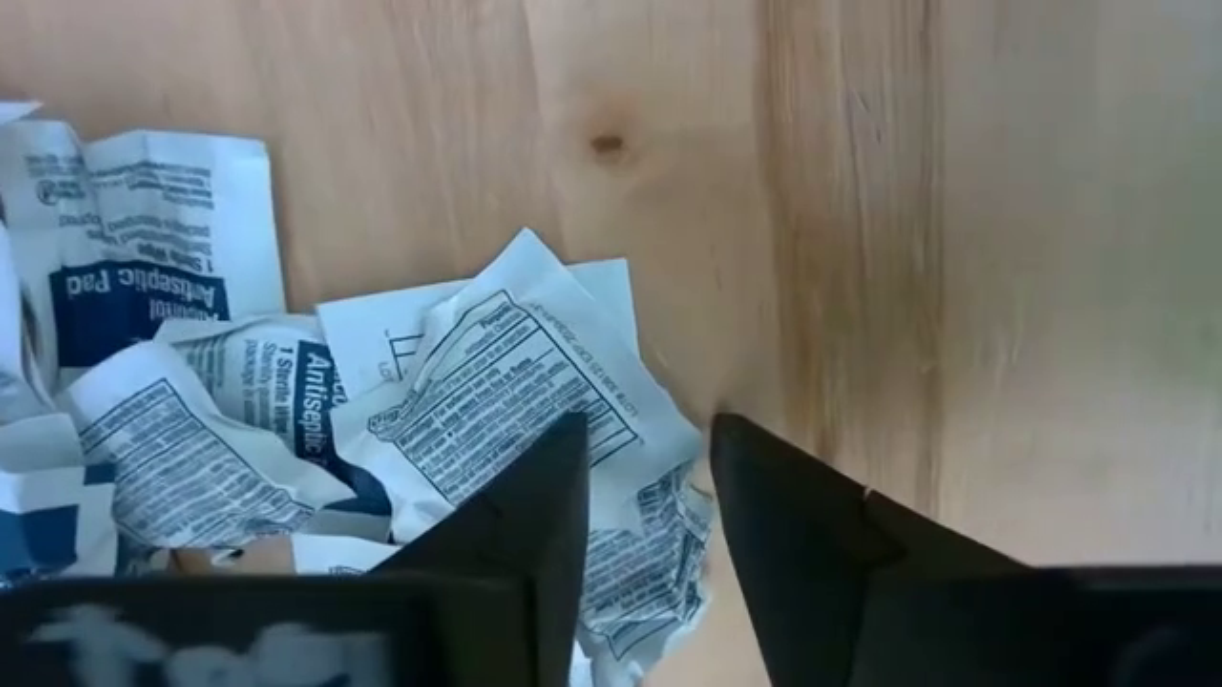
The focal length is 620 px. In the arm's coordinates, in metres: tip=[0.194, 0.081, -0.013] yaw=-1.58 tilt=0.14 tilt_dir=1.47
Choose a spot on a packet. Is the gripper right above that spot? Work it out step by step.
Packet: pixel (650, 500)
Spot straight below the gripper: (668, 442)
Error right in the picture ~ -0.002 m
Error up in the picture ~ -0.009 m
Picture right, in the arm's axes = (cos(yaw), sin(yaw)) = (cos(-1.58), sin(-1.58)) = (-0.009, -1.000)
Picture up, in the arm's axes = (-sin(yaw), cos(yaw)) = (1.000, -0.009)
Move = error right * picture right + error up * picture up = -0.002 * (-0.009, -1.000) + (-0.009) * (1.000, -0.009) = (-0.009, 0.002) m
Target = tip + move = (0.194, 0.081) + (-0.009, 0.002) = (0.185, 0.083) m
Distance to move = sqrt((-0.009)**2 + 0.002**2) = 0.009 m
Lined up (within 0.02 m)? 0.009 < 0.02, so yes
